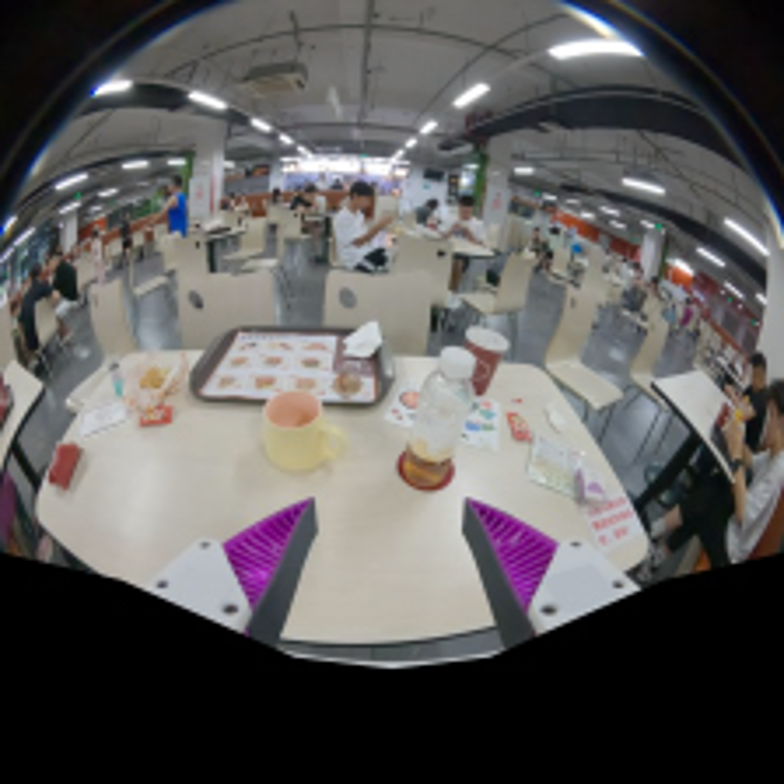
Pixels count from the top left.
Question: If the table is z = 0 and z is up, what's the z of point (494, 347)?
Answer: It's 0.117 metres up.

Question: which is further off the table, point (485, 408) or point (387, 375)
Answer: Point (387, 375) is higher.

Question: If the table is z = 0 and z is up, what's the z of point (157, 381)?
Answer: Its height is 0.035 metres.

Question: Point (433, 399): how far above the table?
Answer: It's 0.157 metres up.

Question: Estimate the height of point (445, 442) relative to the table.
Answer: It's 0.099 metres up.

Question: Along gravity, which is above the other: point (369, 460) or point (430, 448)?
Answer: Point (430, 448) is higher.

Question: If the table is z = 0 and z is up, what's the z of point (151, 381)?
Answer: It's 0.037 metres up.

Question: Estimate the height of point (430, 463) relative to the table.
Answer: Its height is 0.056 metres.

